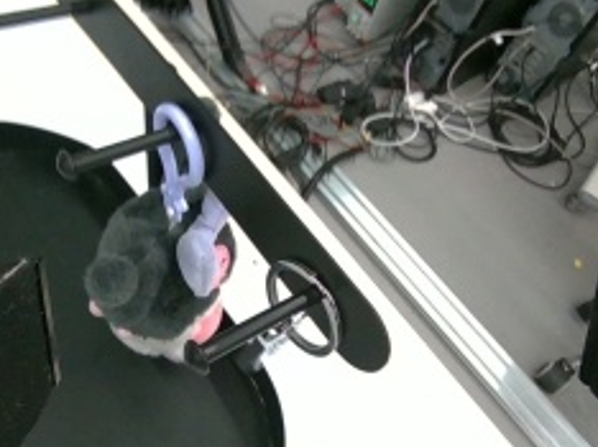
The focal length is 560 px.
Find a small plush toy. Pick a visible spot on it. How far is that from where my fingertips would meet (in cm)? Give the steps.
Where the fingertips would meet: pixel (301, 287), depth ≈ 11.2 cm
Small plush toy: pixel (157, 272), depth ≈ 19.7 cm
Forward = object depth - fingertip depth = 19.7 - 11.2 = 8.5 cm
Right of the fingertips ≈ -4.4 cm
Down from the fingertips ≈ 0.0 cm
Straight-line distance = √(forward² + right² + down²) = √(8.5² + (-4.4)² + 0.0²) = 9.6 cm
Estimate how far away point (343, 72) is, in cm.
150.7
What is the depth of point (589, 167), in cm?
150.7
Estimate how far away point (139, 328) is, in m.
0.211
